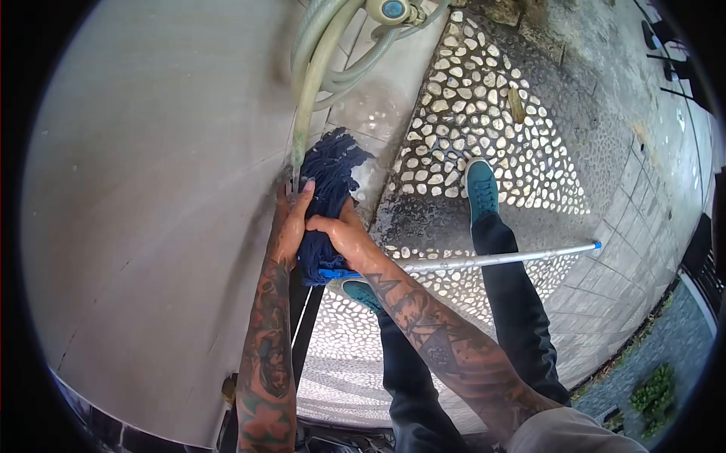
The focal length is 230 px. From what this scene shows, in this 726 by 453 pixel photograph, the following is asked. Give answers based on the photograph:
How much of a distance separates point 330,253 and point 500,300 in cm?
44.2

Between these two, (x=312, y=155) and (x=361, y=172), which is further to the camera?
(x=361, y=172)

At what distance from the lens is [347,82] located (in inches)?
12.33

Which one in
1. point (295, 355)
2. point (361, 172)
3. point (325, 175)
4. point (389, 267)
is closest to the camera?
point (389, 267)

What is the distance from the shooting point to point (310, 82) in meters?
0.18

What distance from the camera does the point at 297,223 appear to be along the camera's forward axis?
0.33m

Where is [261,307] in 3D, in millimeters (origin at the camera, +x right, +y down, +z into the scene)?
(-157, 110, 275)

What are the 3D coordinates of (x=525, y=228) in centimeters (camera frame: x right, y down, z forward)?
(55.0, 0.7, 73.1)

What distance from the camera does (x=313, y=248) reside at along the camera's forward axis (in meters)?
0.33

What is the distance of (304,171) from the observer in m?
0.40

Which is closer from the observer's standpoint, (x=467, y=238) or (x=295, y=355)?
(x=295, y=355)

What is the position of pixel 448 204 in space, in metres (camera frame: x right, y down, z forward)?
(0.230, -0.069, 0.711)

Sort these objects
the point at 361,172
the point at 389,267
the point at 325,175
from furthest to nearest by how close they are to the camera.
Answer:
the point at 361,172 → the point at 325,175 → the point at 389,267

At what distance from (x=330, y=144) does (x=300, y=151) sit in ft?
0.74

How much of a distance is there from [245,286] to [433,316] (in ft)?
1.11

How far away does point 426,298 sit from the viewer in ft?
0.95

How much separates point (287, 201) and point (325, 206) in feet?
0.25

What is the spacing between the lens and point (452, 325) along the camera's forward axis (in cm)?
26.0

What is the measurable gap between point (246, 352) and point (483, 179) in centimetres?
68.6

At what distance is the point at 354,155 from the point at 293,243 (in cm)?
23.4

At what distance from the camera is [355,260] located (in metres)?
0.33

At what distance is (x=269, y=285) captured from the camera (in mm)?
294
